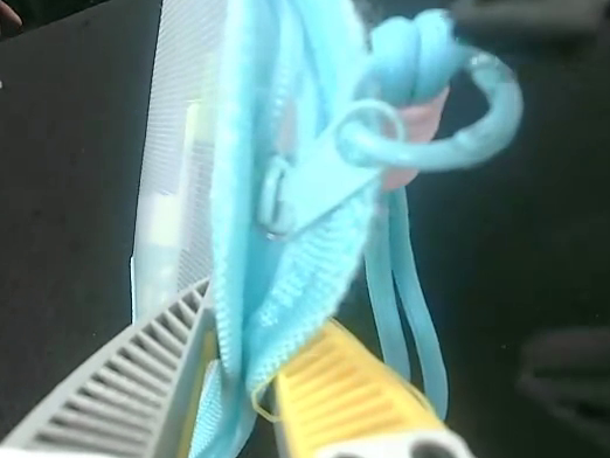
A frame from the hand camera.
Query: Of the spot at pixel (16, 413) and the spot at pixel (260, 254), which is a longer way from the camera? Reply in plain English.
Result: The spot at pixel (16, 413), it's more distant.
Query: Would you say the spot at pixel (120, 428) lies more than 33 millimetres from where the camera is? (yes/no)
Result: yes
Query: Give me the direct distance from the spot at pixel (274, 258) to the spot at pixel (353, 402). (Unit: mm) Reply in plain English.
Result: It's about 33 millimetres.
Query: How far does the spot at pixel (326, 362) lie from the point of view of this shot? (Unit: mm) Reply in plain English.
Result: That's 96 millimetres.
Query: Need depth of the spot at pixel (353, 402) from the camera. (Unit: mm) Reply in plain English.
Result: 86 millimetres from the camera.
